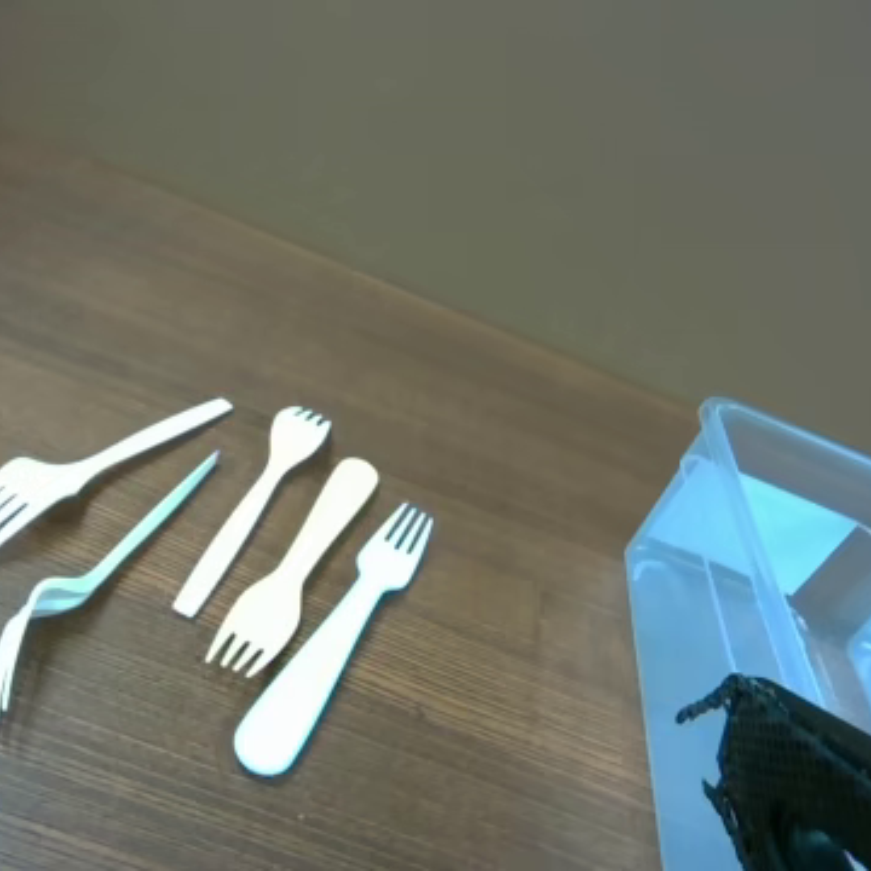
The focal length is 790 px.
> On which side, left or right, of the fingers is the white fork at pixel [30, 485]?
Left
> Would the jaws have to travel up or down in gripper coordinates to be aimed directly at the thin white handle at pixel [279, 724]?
Down
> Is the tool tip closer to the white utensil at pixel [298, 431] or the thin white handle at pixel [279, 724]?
The thin white handle
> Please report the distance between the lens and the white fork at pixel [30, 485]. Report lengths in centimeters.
31.3 centimeters
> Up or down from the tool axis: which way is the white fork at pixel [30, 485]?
Down
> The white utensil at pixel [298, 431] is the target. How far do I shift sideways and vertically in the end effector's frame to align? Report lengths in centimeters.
Left 2.8 centimeters and down 10.7 centimeters
